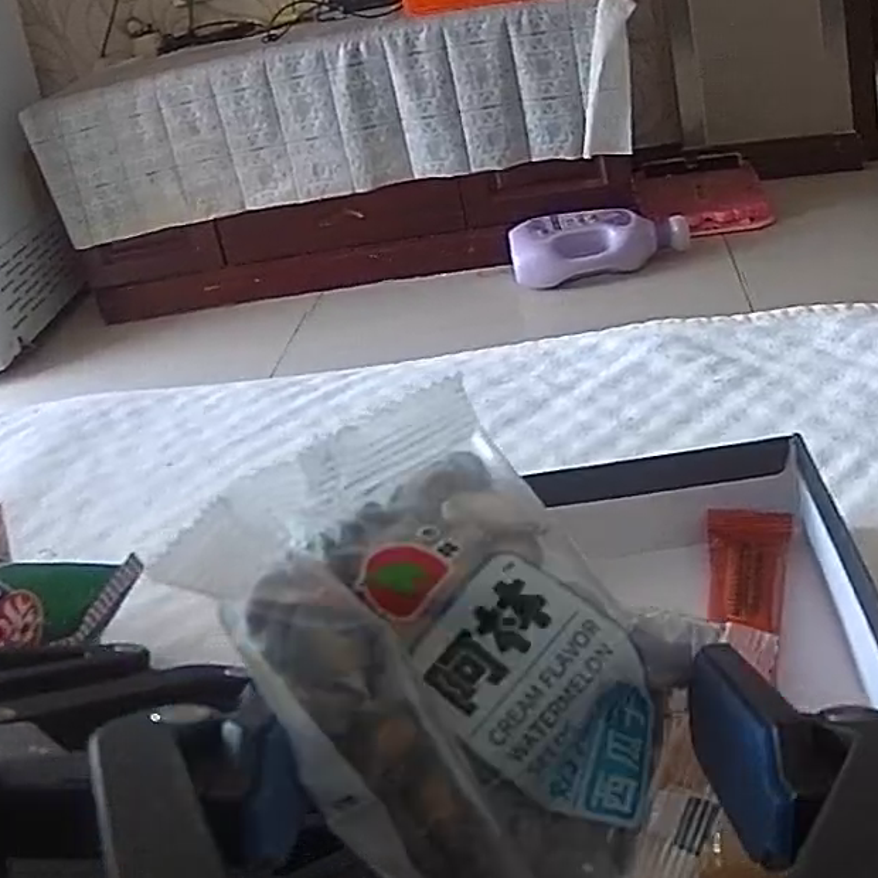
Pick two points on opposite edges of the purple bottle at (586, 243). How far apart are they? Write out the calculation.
True size ≈ 32.8 cm
Edge pixels: (512, 259), (686, 222)
Size in pixels = √((686 - 512)² + (259 - 222)²) = 178 px
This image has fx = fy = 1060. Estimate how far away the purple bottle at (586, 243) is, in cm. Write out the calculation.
Distance = focal length × true size / size in pixels = 1060 × 32.8 / 178 = 195.3 cm
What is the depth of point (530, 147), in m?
1.869
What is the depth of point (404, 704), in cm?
11.5
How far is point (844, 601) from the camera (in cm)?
33.4
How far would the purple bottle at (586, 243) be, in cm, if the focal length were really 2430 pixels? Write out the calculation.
Distance = focal length × true size / size in pixels = 2430 × 32.8 / 178 = 447.8 cm
